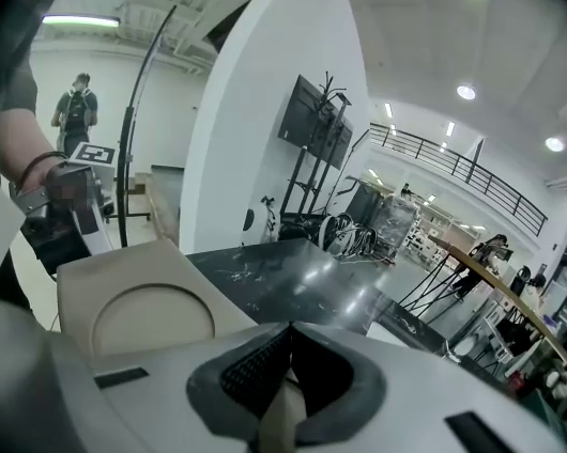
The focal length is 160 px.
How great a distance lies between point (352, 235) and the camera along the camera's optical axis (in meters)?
1.695

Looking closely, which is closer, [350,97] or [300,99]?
[300,99]

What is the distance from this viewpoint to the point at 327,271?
0.364 meters

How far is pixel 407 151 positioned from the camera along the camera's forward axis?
4717 millimetres

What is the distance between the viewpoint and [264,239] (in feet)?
4.193

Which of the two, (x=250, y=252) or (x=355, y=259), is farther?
(x=355, y=259)

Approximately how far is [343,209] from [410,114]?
563.3 cm

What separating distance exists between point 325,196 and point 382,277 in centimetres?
153.9

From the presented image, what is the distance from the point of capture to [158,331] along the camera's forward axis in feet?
0.254

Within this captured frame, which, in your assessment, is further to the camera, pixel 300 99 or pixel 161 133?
pixel 161 133

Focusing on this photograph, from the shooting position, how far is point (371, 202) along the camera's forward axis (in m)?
2.798

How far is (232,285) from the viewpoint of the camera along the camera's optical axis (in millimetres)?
226

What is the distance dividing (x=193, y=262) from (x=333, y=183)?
2.671 m

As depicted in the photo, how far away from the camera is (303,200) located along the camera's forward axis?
1995 mm

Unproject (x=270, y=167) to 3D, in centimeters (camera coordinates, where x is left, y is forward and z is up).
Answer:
(14.9, 174.8, 65.5)

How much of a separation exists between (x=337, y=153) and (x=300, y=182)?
0.672 meters

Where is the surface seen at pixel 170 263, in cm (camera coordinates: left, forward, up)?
(10.8, 13.5, -3.3)

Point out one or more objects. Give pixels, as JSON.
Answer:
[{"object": "beige strip", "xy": [274, 425]}]
